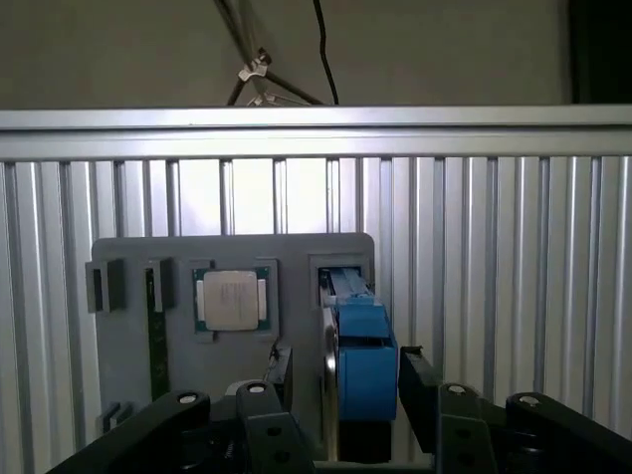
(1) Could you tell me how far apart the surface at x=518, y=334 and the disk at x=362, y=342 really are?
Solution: My estimate is 0.210 meters.
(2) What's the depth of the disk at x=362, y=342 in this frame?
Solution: About 0.152 meters from the camera.
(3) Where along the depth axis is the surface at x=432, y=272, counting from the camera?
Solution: Maybe 0.302 meters.
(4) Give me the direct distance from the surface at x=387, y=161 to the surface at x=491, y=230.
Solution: The distance is about 0.097 meters.
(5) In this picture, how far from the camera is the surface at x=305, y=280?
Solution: 0.289 meters or so.
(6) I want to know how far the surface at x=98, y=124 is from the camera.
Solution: Around 0.290 meters.
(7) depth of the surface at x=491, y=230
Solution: I'd estimate 0.305 meters.
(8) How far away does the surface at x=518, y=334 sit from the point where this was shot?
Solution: It's 0.304 meters away.
